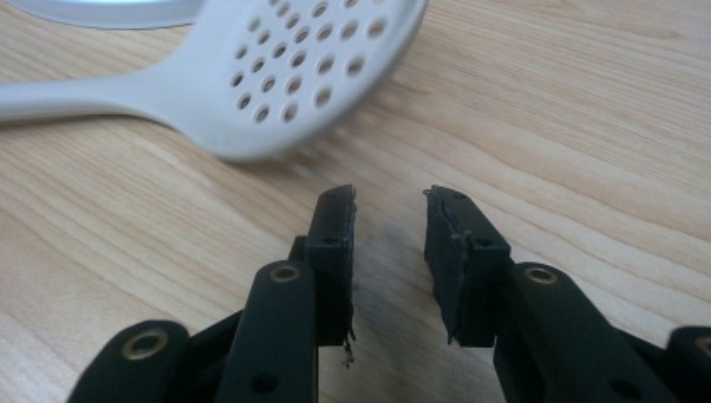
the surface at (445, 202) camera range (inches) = 3
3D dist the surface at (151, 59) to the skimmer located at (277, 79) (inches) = 3
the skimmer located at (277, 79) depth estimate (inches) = 5
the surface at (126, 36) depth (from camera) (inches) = 6
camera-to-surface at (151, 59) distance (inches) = 6
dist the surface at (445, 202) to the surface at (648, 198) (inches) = 3
